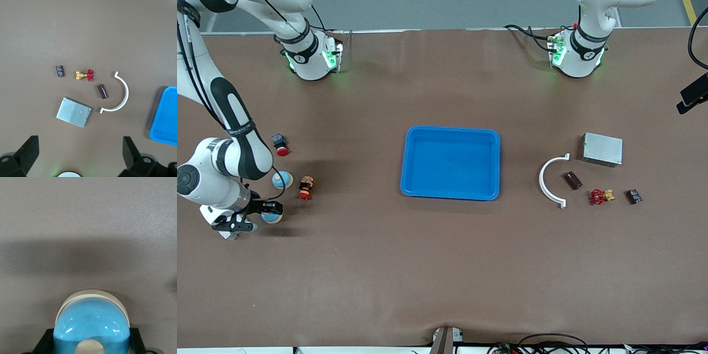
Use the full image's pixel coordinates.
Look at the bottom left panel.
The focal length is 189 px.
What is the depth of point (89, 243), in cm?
15.2
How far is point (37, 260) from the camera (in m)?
0.155
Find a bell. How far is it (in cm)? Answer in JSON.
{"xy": [92, 341], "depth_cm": 12.1}
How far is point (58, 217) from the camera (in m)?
0.149
